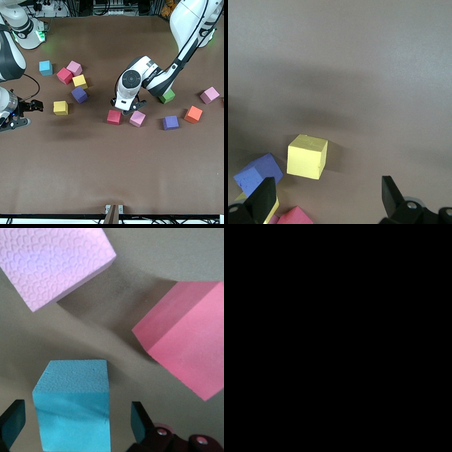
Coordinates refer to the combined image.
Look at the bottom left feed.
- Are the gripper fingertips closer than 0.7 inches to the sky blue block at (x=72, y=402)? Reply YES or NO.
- NO
